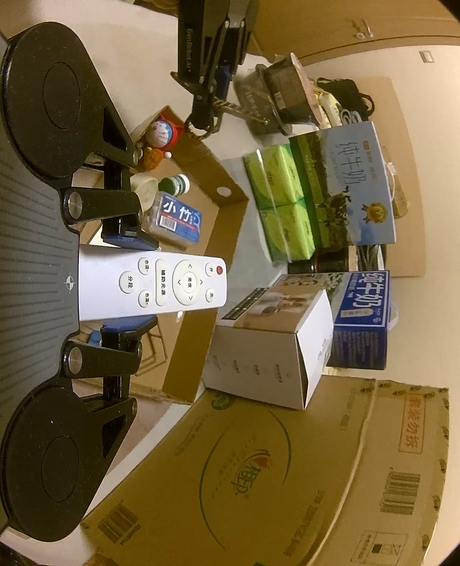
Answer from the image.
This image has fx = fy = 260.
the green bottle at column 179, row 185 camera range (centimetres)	35.4
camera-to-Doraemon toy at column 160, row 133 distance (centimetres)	29.2
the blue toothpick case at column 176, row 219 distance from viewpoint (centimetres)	34.5
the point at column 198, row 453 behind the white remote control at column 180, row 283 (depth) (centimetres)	15.1
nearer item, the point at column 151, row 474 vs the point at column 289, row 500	point at column 289, row 500
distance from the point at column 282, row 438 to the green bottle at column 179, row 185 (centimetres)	37.0
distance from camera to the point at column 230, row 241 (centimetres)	40.7
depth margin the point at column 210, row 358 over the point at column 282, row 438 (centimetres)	9.4
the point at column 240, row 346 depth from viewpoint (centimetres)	34.2
